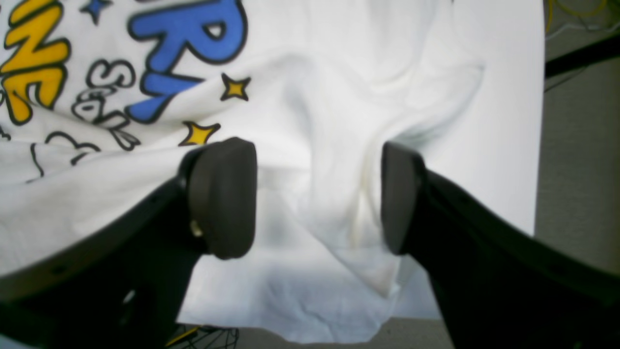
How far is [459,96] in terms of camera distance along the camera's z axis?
0.173 meters

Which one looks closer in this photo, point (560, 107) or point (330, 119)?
point (330, 119)

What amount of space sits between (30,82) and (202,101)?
0.432 ft

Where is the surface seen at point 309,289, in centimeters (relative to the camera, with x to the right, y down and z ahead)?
(-0.2, 7.8, 18.2)

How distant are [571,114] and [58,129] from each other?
1.252m

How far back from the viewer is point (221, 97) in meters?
0.184

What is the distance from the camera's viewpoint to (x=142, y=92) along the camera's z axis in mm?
188

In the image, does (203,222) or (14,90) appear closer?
(203,222)

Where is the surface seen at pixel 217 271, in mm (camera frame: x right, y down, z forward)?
(-67, 69, 189)

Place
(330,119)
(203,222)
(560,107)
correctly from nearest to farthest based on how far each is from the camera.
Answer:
(203,222)
(330,119)
(560,107)

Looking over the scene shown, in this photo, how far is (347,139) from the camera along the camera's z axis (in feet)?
0.572

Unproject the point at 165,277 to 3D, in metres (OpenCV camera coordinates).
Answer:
(-0.041, 0.029, 0.074)

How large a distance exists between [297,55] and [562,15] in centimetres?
115.8

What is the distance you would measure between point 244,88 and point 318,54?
0.182 ft

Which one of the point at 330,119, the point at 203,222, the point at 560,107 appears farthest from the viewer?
the point at 560,107

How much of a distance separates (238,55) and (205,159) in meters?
0.131

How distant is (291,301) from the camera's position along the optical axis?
0.183 metres

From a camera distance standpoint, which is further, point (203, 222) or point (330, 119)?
point (330, 119)

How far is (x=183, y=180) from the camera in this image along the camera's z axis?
0.078 metres

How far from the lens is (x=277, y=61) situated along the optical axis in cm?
17.9

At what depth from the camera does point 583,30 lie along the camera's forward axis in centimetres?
85.0

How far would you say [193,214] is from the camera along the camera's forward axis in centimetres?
7.8
